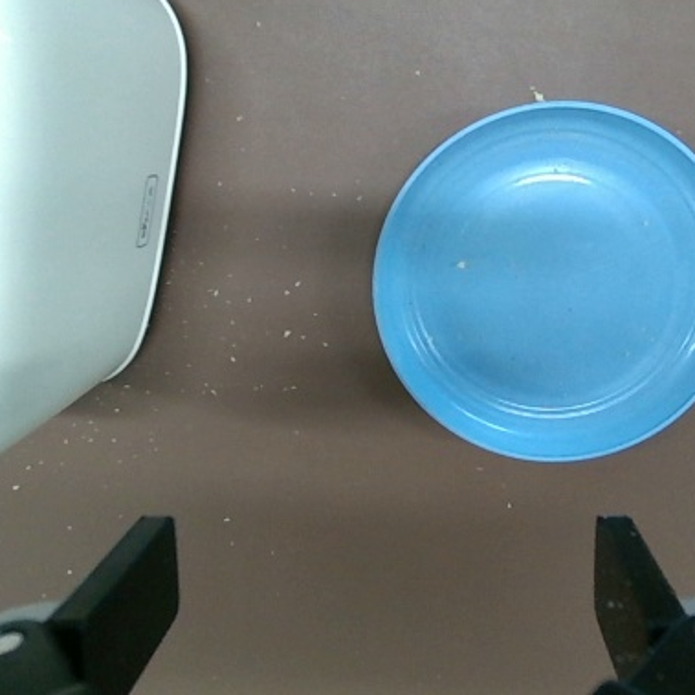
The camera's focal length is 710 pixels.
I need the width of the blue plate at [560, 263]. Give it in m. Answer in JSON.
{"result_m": 0.197}

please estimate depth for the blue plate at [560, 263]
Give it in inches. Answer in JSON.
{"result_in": 15.6}

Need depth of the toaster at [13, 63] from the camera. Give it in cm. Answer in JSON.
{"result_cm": 23.4}

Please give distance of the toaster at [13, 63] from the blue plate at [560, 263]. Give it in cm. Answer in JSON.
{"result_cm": 27.4}

